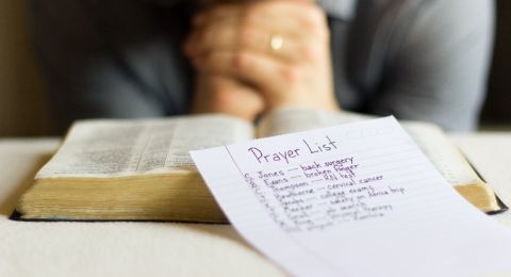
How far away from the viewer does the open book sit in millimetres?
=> 718 millimetres
